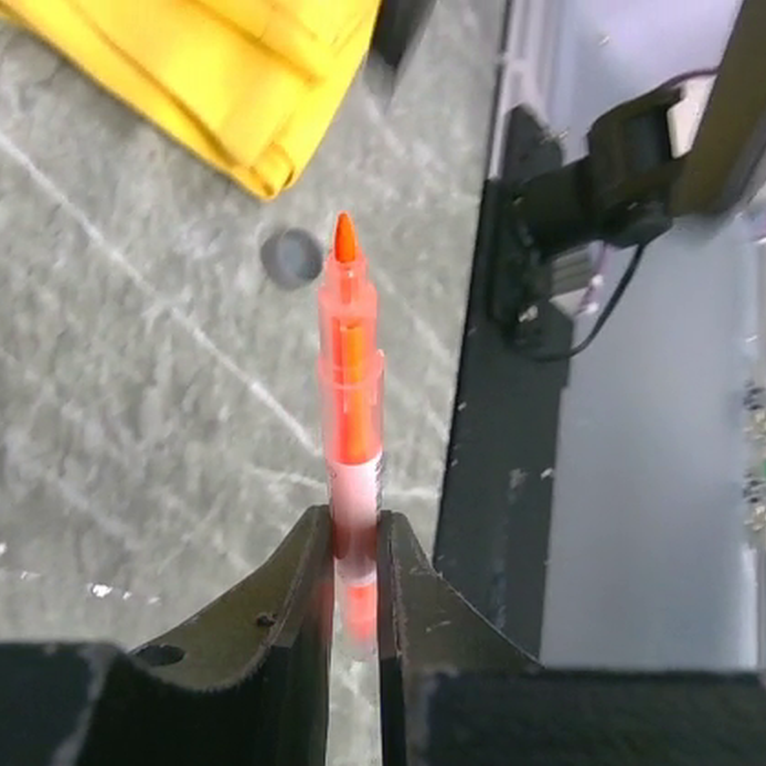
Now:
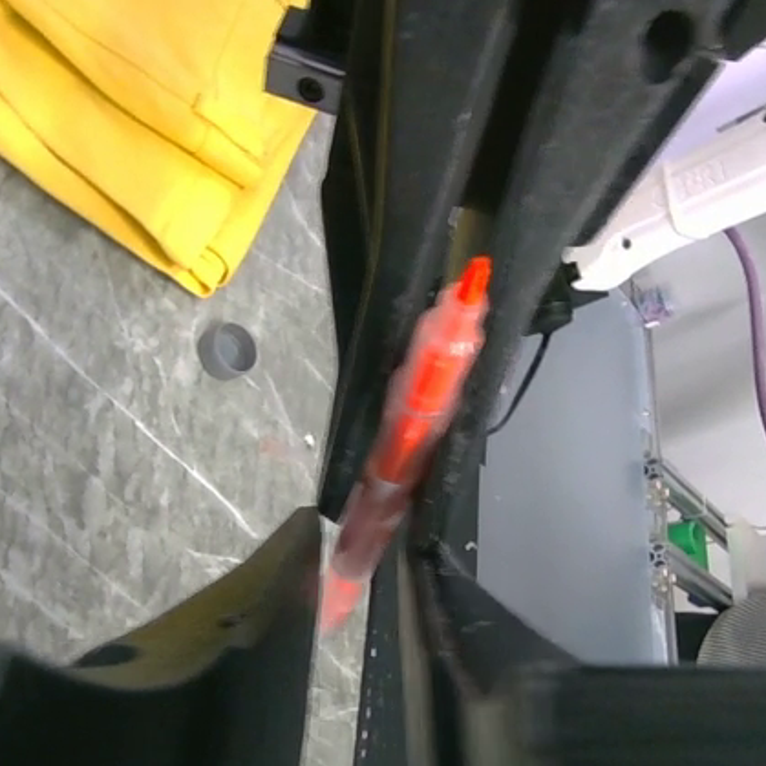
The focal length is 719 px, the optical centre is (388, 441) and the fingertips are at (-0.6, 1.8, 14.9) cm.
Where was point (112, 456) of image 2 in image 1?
[170, 366]
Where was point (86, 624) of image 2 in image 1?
[143, 536]
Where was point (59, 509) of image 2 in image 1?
[115, 419]
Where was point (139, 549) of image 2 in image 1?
[197, 463]
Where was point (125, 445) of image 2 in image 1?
[183, 355]
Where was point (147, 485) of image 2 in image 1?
[206, 397]
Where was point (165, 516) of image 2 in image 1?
[224, 430]
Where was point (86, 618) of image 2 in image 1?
[143, 530]
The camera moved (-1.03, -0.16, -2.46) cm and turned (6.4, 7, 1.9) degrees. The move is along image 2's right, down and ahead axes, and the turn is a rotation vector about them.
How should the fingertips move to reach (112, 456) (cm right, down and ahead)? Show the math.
Match in image 1: (170, 366)
Lens distortion: small
Corrected for the turn = (170, 366) rotated by (-6.4, -7, -1.9) degrees = (70, 454)
Disparity in x = 70 - 112 = -42 px
Pixels from centre = 70 - 388 = -318 px
Depth = (focal length · move right - pixels from centre · move ahead) / disparity = (719 · (-1.03) - (-318) · (-2.46)) / (-42) = (-740.57 - 782.28) / (-42) = -1522.85 / (-42) = 36.3 cm
Right of the camera = (x - centre x) · depth / focal length = (112 - 388) · 36.3 / 719 = -13.9 cm
Down from the camera = (y - centre y) · depth / focal length = (456 - 441) · 36.3 / 719 = 0.8 cm
From the fingertips = (right, down, depth) - fingertips = (-13.9, 0.8, 36.3) - (-0.6, 1.8, 14.9) = (-13.3, -1.0, 21.4) cm
Is that point where the fingertips would close? no
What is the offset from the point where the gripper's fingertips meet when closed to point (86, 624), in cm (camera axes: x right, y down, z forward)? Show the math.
Match in image 1: (143, 536)
Lens distortion: small
Corrected for the turn = (143, 536) rotated by (-6.4, -7, -1.9) degrees = (38, 637)
Disparity in x = 38 - 86 = -48 px
Pixels from centre = 38 - 388 = -350 px
Depth = (focal length · move right - pixels from centre · move ahead) / disparity = (719 · (-1.03) - (-350) · (-2.46)) / (-48) = (-740.57 - 861) / (-48) = -1601.57 / (-48) = 33.4 cm
Right of the camera = (x - centre x) · depth / focal length = (86 - 388) · 33.4 / 719 = -14.0 cm
Down from the camera = (y - centre y) · depth / focal length = (624 - 441) · 33.4 / 719 = 8.5 cm
From the fingertips = (right, down, depth) - fingertips = (-14.0, 8.5, 33.4) - (-0.6, 1.8, 14.9) = (-13.4, 6.7, 18.5) cm
Is that point where the fingertips would close? no
